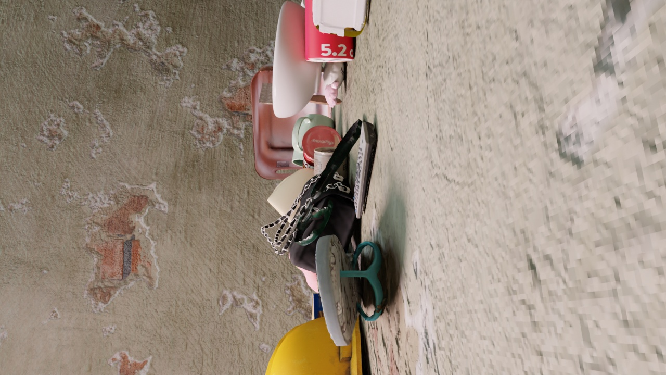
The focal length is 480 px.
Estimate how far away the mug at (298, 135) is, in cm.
99.2
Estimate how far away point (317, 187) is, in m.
0.52
